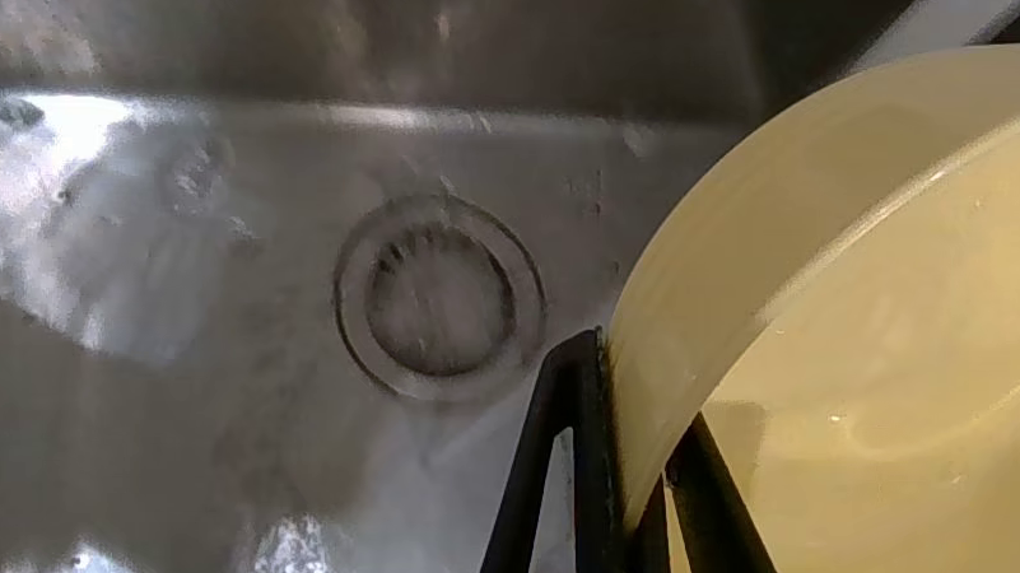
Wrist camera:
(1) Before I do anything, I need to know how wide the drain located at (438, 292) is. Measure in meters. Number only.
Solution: 0.116
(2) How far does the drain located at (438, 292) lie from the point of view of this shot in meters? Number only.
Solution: 0.455
